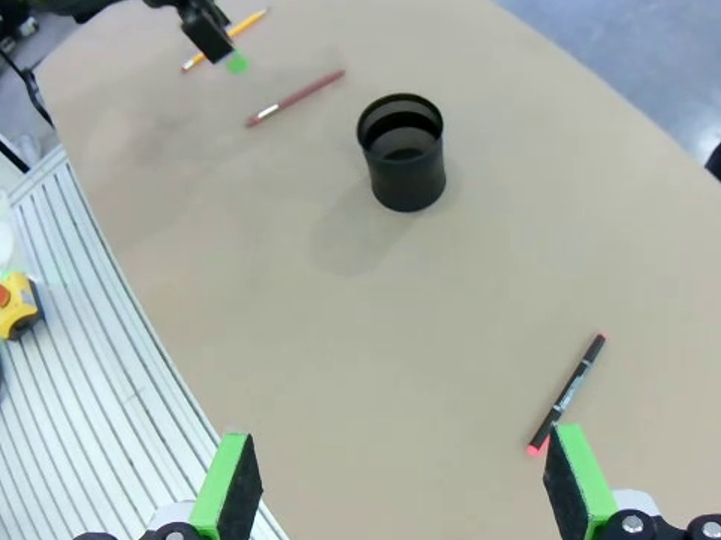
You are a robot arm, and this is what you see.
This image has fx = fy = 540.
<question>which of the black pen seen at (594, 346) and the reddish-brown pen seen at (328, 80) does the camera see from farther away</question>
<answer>reddish-brown pen</answer>
